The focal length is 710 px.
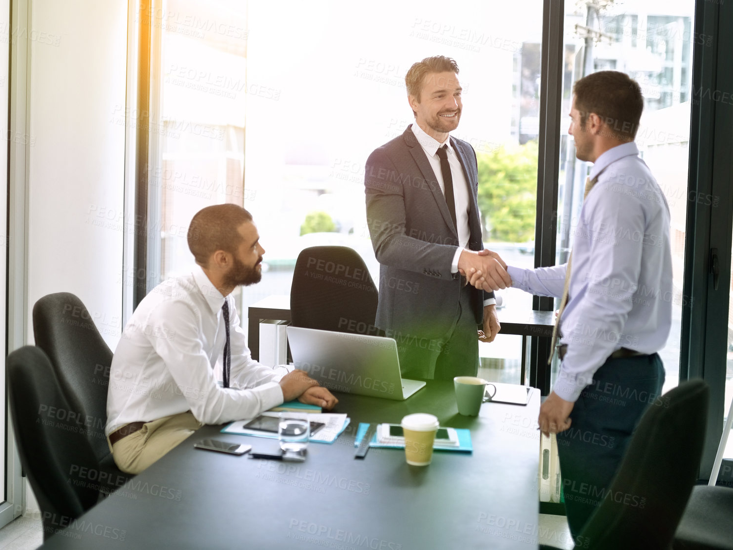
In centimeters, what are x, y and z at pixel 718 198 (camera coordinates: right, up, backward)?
(170, 37, -340)

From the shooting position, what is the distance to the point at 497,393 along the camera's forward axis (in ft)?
6.75

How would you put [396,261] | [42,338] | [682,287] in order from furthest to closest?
[682,287], [396,261], [42,338]

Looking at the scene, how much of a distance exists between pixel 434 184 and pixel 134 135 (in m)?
1.77

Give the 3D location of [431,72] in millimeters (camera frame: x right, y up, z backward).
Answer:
(249, 777, -2717)

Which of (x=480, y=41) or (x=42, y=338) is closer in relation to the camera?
(x=42, y=338)

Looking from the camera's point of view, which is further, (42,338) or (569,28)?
(569,28)

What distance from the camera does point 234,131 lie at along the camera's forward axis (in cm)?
383

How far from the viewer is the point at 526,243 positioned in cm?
369

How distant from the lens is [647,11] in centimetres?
350

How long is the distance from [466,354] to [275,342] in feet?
4.32

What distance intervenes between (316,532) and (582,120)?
4.50ft

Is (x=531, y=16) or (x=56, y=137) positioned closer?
(x=56, y=137)

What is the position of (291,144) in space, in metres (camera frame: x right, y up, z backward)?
(-0.40, 0.70, -3.83)

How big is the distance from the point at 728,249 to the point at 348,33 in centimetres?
220

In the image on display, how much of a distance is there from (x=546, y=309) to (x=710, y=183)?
38.9 inches

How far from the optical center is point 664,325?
74.2 inches

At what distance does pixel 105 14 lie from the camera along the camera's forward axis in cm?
321

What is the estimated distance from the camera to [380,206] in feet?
8.68

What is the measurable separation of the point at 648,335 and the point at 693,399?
26.9 inches

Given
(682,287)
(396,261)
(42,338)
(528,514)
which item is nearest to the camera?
(528,514)

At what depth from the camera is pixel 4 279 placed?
9.22 ft

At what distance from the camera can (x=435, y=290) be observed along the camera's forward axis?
102 inches
